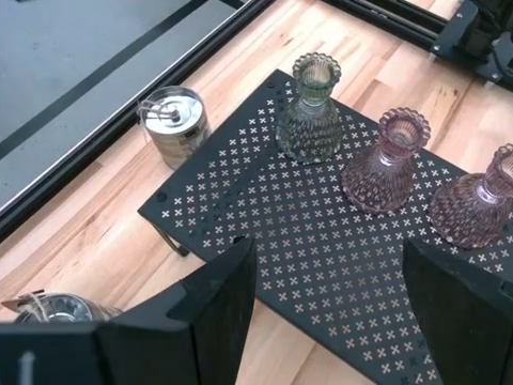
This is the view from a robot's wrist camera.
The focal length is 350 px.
Which half, bottom or top, does the silvery metal holder at 173,126 occupy after the frame is given a three-quarter turn clockwise?
bottom

If this photo were flipped top-to-bottom, on which side of centre would the silvery metal holder at 173,126 be: right or left?
left

